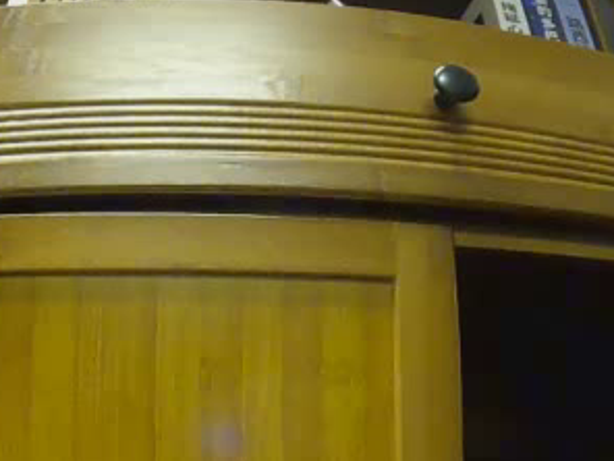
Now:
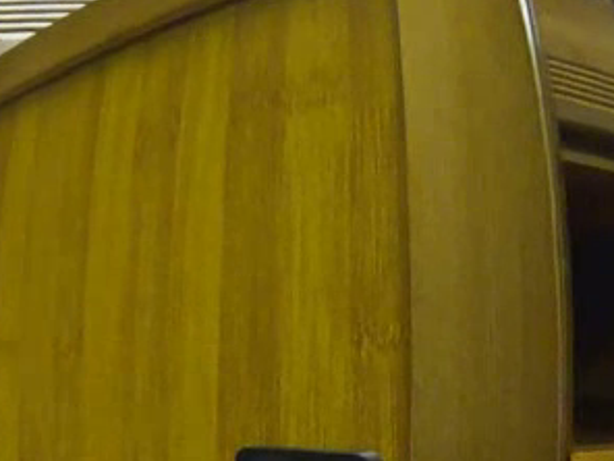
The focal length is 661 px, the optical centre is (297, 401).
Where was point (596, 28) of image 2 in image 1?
out of view
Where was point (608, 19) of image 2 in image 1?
out of view
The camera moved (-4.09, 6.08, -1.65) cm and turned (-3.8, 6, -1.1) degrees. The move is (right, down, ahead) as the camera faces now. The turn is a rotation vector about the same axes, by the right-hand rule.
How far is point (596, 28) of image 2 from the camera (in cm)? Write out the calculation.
Same point in image 1: out of view, so can't triangulate
Depth ≈ 38.2 cm
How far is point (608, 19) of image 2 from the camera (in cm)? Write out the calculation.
Same point in image 1: out of view, so can't triangulate
Depth ≈ 38.4 cm
